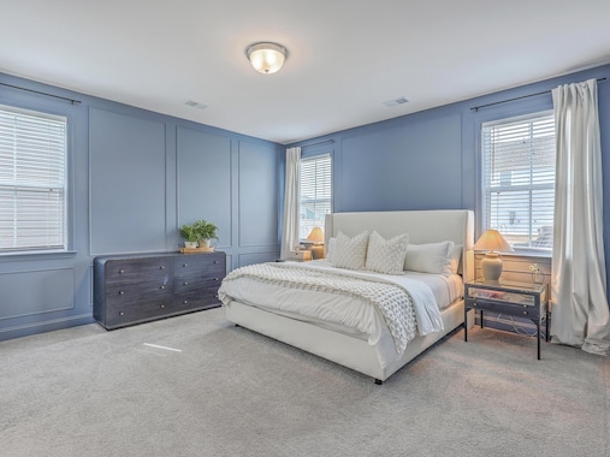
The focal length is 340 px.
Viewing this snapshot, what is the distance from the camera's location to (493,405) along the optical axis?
234cm

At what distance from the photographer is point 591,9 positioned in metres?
2.47

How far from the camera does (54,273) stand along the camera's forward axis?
12.0 feet

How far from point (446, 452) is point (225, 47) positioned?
3.23 m

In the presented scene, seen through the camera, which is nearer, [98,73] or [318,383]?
[318,383]

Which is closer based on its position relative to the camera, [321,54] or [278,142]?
[321,54]

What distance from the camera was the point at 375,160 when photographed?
198 inches

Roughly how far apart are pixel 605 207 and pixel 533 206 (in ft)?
1.92

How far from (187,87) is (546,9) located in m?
3.23

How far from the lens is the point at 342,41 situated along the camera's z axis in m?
2.80

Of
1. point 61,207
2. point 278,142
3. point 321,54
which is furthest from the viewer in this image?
point 278,142

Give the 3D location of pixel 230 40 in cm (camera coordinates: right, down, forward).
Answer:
(-62, -154, 273)

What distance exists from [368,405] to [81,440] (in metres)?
1.73

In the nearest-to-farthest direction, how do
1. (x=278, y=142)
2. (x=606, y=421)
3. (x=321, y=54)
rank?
(x=606, y=421), (x=321, y=54), (x=278, y=142)

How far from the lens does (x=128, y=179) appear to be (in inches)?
167

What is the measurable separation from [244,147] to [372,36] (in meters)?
3.31

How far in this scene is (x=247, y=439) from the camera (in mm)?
1927

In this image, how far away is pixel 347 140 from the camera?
5.38 meters

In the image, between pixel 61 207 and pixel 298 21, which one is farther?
pixel 61 207

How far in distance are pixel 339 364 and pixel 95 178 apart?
3.48m

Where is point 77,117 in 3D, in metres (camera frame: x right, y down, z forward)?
(-2.65, -1.30, 3.78)

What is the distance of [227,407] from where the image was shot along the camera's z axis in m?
2.24

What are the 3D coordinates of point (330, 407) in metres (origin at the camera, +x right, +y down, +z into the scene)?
(0.16, 1.18, 2.28)
